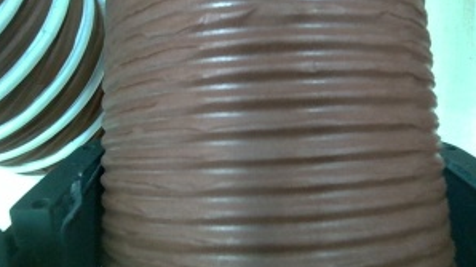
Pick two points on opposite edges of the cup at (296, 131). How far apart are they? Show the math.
Actual span: about 6.6 cm
Edges: (106, 131), (435, 131)
Apparent span = 435 - 106 = 329 px
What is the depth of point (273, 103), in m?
0.056
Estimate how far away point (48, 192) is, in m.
0.067
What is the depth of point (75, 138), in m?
0.130
